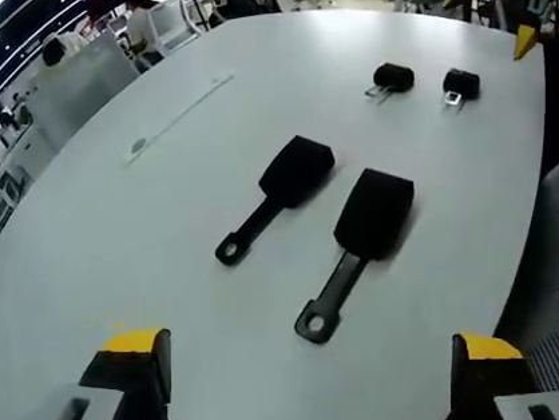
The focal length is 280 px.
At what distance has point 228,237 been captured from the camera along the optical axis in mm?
270

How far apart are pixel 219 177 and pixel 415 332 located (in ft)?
0.88

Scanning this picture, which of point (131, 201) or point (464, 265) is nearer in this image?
point (464, 265)

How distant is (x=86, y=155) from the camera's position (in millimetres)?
547

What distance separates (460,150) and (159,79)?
2.375 ft

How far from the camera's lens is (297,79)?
42.5 cm

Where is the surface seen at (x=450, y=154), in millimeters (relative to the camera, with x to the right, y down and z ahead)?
(177, -57, 254)

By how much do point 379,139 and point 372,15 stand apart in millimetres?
486

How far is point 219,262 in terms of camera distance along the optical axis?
26.7 cm

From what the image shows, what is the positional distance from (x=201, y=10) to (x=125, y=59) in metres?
2.72

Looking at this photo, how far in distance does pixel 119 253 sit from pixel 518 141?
19.76 inches

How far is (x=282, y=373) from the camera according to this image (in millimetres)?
190

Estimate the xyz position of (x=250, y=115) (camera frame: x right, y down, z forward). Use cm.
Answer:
(-4.4, -13.7, 39.8)

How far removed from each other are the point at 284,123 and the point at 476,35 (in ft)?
1.50

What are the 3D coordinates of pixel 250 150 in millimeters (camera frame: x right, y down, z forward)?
(-37, -74, 349)

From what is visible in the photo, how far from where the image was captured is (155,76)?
27.42 inches

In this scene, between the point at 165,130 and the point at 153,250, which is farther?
the point at 165,130

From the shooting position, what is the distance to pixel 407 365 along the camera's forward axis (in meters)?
0.17

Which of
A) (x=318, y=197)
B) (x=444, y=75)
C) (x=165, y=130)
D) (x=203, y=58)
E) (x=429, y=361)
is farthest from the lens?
(x=203, y=58)

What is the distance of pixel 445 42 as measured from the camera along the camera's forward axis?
0.39m

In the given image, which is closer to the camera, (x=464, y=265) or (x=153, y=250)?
(x=464, y=265)

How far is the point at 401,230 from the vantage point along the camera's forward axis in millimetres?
227

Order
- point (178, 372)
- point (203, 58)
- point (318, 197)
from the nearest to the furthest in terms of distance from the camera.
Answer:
1. point (178, 372)
2. point (318, 197)
3. point (203, 58)
